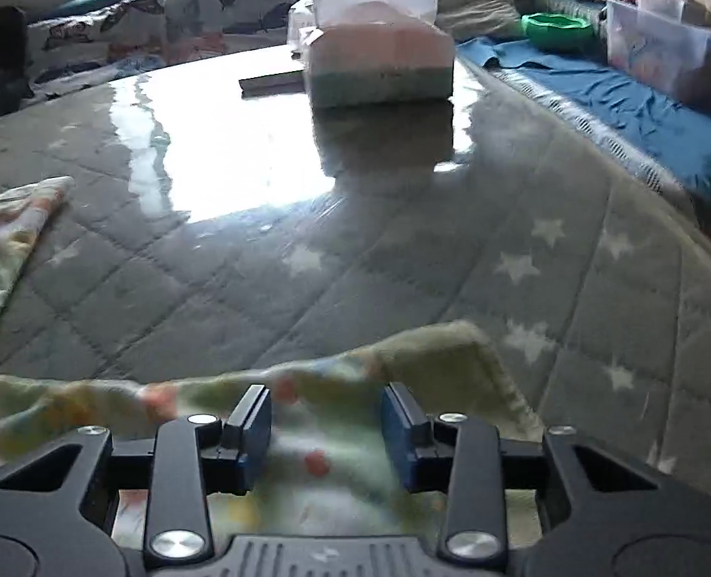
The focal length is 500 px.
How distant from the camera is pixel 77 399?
168mm

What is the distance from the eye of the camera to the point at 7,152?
404 millimetres

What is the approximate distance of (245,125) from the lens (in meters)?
0.38

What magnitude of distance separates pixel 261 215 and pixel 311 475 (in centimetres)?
16.9

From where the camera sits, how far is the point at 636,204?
0.27m

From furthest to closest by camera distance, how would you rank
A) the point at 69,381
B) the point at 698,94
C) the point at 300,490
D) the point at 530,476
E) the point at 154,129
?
1. the point at 698,94
2. the point at 154,129
3. the point at 69,381
4. the point at 300,490
5. the point at 530,476

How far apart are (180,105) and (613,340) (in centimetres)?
40.8

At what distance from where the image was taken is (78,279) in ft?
0.79

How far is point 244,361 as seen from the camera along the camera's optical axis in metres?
0.20

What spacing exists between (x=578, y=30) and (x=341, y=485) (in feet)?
5.94

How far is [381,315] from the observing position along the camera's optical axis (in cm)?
21.1

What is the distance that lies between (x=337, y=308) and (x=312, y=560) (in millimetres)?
163

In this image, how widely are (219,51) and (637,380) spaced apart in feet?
5.87

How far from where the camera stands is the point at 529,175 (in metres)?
0.29

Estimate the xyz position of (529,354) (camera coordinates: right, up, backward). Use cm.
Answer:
(6.9, -2.6, -19.0)

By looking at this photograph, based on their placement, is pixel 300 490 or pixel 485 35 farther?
pixel 485 35

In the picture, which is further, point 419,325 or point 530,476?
point 419,325

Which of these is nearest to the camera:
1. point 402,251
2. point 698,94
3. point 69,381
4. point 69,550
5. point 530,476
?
point 69,550

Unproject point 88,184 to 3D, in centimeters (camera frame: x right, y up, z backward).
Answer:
(-19.3, 7.5, -32.4)

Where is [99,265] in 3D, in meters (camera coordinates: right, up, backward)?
(-0.138, 0.012, -0.249)

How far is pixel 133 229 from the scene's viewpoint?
10.73 inches

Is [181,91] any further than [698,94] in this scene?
No

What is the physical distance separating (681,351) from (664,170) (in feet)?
3.02
